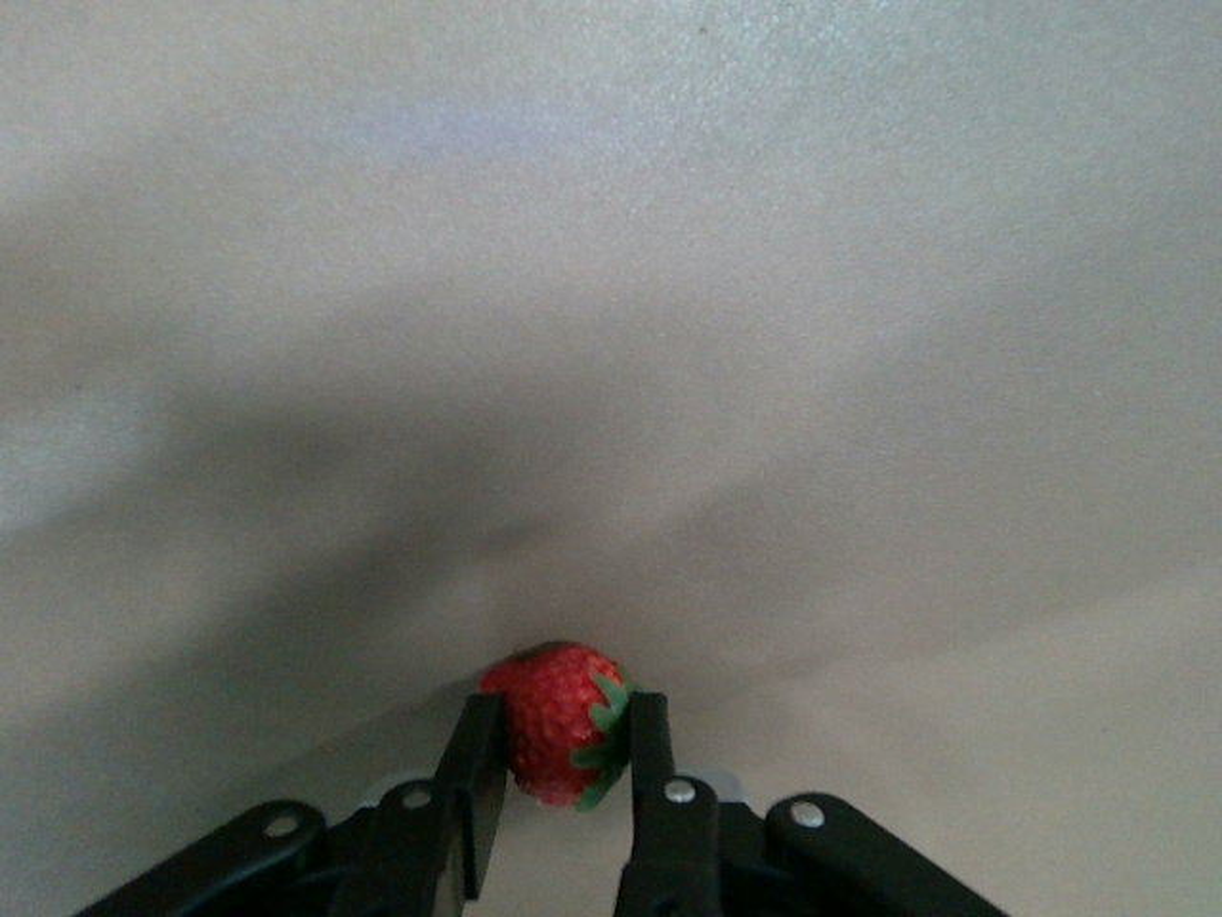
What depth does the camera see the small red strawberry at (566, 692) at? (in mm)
148 mm
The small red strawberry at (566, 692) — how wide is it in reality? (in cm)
2.5 cm
